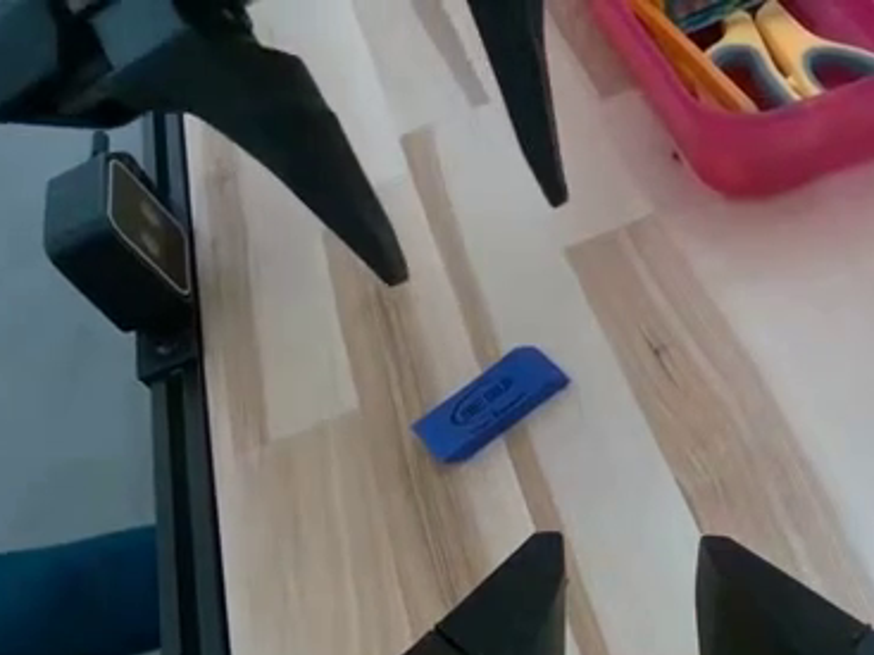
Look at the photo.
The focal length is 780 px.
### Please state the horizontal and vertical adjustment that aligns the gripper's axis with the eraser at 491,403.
left 31 mm, down 24 mm

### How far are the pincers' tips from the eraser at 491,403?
149 mm

